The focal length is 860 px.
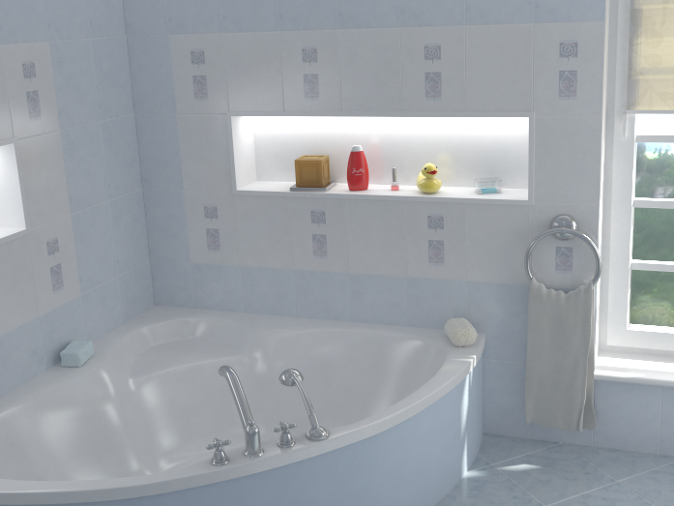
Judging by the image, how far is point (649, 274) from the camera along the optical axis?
3374 millimetres

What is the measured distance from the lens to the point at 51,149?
3283 mm

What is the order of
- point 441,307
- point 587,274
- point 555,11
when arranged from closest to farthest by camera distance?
point 555,11, point 587,274, point 441,307

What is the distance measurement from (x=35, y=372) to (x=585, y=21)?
7.87ft

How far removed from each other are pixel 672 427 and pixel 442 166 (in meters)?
1.37

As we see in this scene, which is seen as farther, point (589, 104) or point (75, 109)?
point (75, 109)

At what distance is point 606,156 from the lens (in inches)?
130

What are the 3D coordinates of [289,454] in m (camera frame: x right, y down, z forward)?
(-0.14, 0.61, 2.63)

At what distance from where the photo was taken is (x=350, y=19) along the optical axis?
3.31 meters

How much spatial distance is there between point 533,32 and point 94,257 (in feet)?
6.43

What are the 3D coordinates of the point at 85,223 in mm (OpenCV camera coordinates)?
(-1015, -122, 3500)

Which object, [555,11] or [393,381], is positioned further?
[393,381]

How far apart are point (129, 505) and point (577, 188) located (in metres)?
1.91

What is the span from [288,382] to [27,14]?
5.34 feet

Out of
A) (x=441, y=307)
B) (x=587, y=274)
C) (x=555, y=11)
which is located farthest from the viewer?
(x=441, y=307)

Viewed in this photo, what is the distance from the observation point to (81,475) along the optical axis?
320 centimetres

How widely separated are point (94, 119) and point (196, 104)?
42cm

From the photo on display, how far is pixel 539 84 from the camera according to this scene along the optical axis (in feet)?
10.3

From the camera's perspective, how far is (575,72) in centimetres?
307

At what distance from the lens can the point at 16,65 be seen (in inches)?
121

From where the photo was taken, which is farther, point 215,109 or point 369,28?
point 215,109

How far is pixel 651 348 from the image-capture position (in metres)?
3.44

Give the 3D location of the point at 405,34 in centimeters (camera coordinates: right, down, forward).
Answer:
(26, -84, 325)
